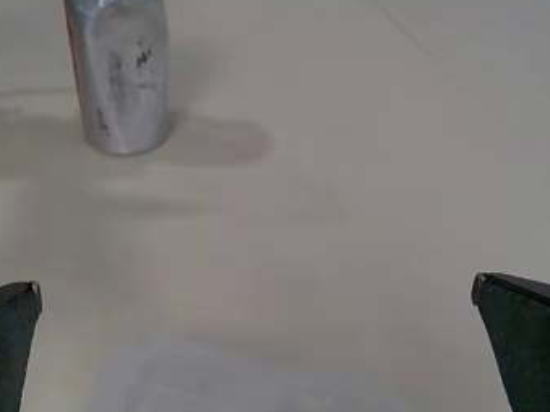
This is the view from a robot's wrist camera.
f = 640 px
**What depth does the camera see pixel column 508, row 370 at?**
That's 10cm.

**How far is pixel column 166, row 175 from where the picture was taken?**
The depth is 39cm.

**Say which is more distant from the camera: pixel column 529, row 373 or pixel column 135, row 90.**
Probably pixel column 135, row 90.

**How far is pixel column 508, row 370 to pixel column 132, row 125?**
33cm

**How far off is pixel column 167, row 182 from whoever took this picture?**
Its depth is about 39cm.

**What's the distance to pixel column 132, row 125 from the camera position?**
About 40cm from the camera.

**Pixel column 135, row 90 is how far from pixel column 529, row 373?**
Just about 33cm.

**Tell me how far into the scene pixel column 138, row 93 sits, measured from the camera.**
Approximately 39cm.

